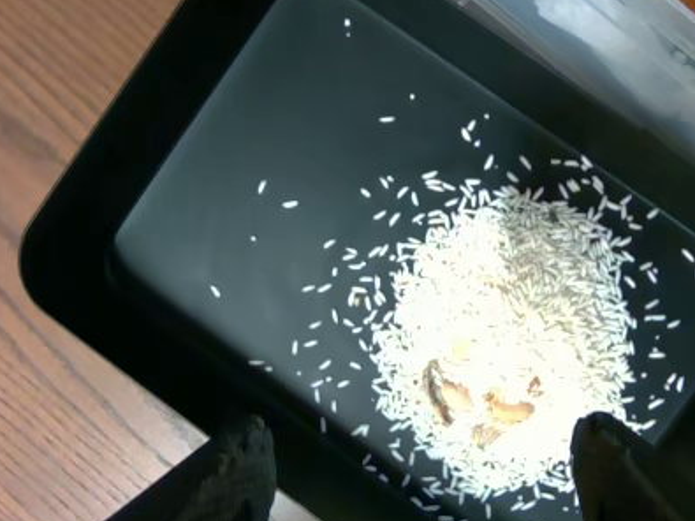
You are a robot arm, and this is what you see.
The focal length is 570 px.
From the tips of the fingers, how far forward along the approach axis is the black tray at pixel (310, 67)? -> 19.1 cm
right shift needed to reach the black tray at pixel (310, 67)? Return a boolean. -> false
